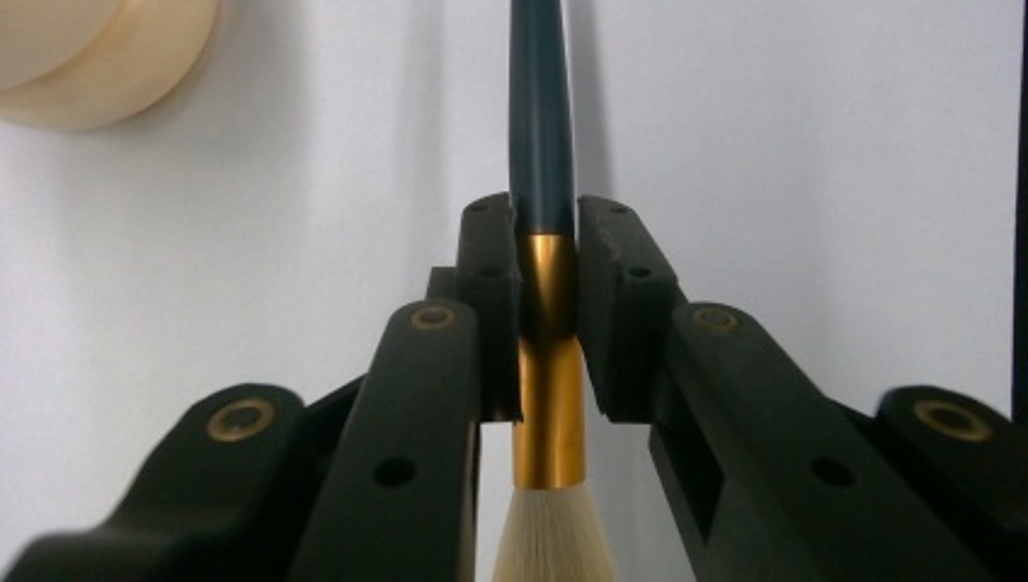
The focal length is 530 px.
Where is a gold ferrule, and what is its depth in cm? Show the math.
Location: (551, 430)
Endpoints: (549, 236), (549, 488)
Apparent size = 488 - 236 = 252 px
Physical size: about 4.9 cm
Distance from the camera = focal length * physical size / apparent size = 530 * 4.9 / 252 = 10.3 cm
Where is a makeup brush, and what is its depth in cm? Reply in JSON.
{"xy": [546, 483], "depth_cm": 10.1}
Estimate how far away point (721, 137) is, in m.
0.169
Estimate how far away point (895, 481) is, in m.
0.054
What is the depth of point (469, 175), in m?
0.174
